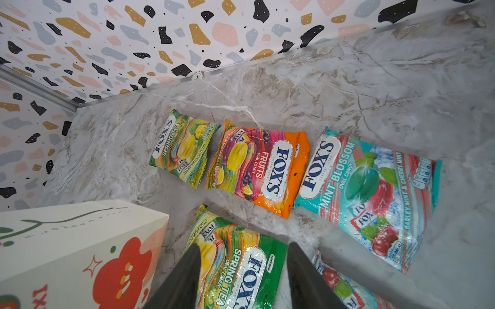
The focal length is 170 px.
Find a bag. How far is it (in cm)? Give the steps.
Position in the image: (256, 169)
Opposite edges: (247, 199), (270, 130)
Size in pixels = √((270 - 247)² + (199 - 130)²) = 73 px
Actual size ≈ 11.8 cm
Depth = focal length × actual size / size in pixels = 170 × 11.8 / 73 = 27.5 cm
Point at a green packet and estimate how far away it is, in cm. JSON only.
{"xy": [243, 258], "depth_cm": 26.0}
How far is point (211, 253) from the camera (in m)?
0.267
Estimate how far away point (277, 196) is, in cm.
27.0
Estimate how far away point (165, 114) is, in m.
0.464
